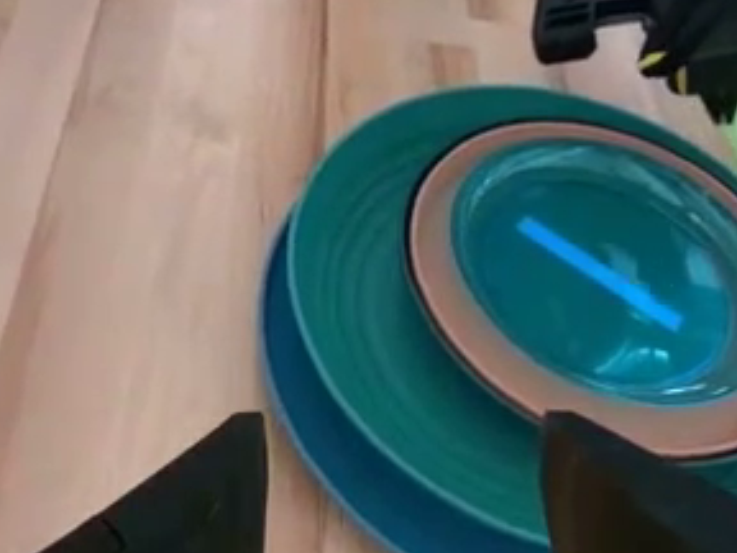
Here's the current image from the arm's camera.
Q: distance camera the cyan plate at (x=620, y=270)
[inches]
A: Maybe 15.4 inches.
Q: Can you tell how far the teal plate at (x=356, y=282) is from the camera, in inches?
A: It's 14.0 inches away.
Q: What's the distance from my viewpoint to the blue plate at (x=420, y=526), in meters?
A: 0.303 meters.
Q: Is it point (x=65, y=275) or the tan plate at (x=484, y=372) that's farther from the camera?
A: Point (x=65, y=275), it's more distant.
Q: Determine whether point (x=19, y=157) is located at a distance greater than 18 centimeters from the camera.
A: Yes.
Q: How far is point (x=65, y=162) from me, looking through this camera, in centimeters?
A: Roughly 40.8 centimeters.
